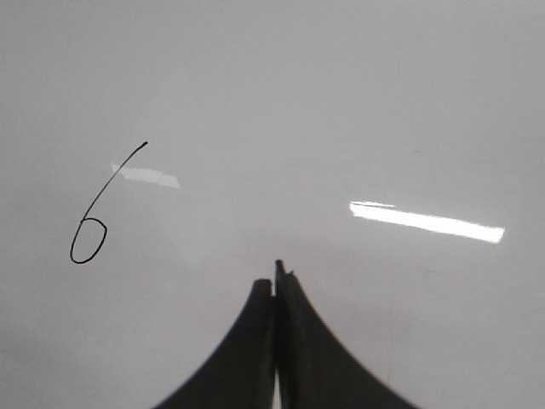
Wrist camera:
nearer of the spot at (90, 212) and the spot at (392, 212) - The spot at (392, 212)
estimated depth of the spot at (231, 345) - 8.0 cm
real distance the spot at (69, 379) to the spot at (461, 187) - 41.5 cm
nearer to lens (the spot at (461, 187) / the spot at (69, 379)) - The spot at (461, 187)
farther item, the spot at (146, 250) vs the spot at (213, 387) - The spot at (146, 250)
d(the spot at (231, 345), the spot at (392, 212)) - 30.3 cm
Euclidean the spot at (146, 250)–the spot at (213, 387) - 37.2 cm
